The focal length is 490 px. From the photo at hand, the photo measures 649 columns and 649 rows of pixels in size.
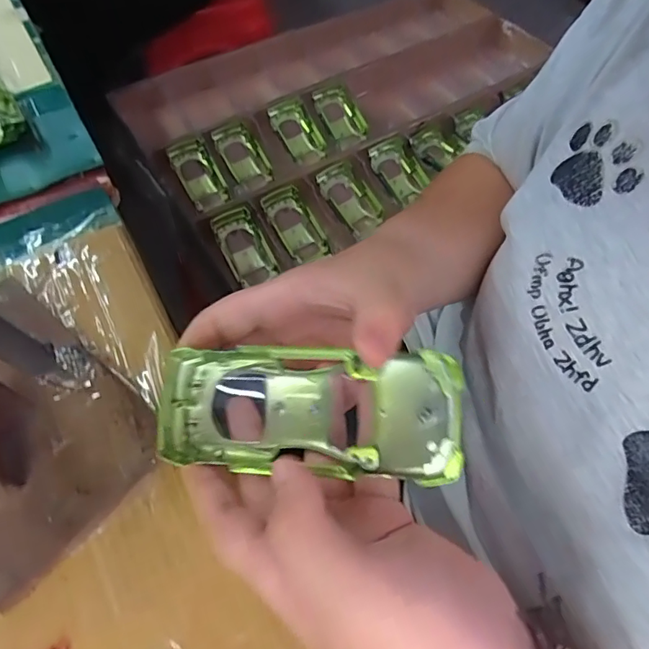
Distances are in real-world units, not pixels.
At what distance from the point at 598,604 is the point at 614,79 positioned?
251 mm

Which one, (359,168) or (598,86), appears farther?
(359,168)

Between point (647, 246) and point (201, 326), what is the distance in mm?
220

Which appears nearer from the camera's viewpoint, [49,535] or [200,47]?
[49,535]

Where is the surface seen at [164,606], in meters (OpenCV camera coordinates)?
(-0.070, 0.123, 0.213)

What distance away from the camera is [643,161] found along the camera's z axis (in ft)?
0.772

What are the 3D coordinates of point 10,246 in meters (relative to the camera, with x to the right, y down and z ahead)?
(-0.202, -0.051, 0.316)

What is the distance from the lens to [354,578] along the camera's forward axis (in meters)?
0.149

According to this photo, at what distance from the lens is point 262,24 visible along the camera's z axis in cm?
108.2

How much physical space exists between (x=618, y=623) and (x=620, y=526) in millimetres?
39

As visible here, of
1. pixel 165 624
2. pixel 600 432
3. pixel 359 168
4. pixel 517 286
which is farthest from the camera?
pixel 359 168

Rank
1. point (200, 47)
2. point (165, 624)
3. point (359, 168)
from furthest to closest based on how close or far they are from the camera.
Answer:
point (200, 47) > point (359, 168) > point (165, 624)

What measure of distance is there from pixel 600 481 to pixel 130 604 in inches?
8.75

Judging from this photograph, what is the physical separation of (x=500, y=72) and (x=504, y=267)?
0.743 meters

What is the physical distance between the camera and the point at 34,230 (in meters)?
0.321

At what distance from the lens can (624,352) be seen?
0.774 feet

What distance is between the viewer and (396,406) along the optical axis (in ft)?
0.698

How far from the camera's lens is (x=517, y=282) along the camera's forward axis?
285 millimetres

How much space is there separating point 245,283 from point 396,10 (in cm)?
64.9

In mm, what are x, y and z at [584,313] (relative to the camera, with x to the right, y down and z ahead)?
(133, -6, 251)

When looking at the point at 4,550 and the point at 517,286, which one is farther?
the point at 517,286

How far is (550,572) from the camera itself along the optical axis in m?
0.239

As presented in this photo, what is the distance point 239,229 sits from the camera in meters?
0.623
